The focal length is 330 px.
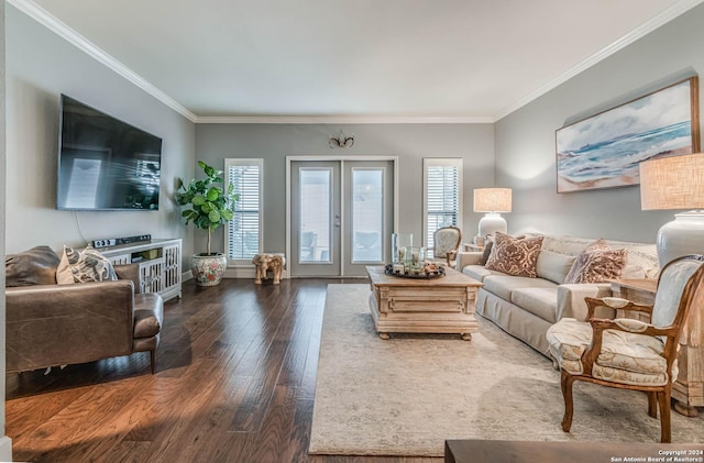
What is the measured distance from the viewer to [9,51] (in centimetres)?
247

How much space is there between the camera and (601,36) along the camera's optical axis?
302cm

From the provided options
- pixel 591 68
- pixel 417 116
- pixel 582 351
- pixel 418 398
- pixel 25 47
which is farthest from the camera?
pixel 417 116

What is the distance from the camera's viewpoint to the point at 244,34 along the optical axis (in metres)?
3.00

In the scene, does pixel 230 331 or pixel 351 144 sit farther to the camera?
pixel 351 144

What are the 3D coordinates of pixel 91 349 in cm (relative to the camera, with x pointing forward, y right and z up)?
(211, -165, -75)

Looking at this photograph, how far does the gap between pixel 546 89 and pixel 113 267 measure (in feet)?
16.8

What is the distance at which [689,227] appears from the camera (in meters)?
1.96

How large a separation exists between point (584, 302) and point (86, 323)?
3252 millimetres

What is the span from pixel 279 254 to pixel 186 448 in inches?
153

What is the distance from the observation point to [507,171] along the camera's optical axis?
5.21 metres

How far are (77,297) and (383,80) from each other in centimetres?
363

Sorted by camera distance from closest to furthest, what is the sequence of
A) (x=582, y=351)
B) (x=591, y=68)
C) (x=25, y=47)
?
1. (x=582, y=351)
2. (x=25, y=47)
3. (x=591, y=68)

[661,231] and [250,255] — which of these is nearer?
[661,231]

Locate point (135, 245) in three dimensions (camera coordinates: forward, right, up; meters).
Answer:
(3.59, -2.33, -0.15)

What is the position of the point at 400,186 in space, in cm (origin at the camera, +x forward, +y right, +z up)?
(564, 83, 77)

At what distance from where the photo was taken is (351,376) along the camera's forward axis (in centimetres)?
225

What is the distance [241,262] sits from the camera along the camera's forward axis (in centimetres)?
568

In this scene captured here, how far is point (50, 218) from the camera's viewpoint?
9.39 ft

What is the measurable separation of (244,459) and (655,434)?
2.02 m

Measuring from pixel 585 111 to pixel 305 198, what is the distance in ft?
13.2

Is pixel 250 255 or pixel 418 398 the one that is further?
pixel 250 255

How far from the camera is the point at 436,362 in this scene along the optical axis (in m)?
2.47
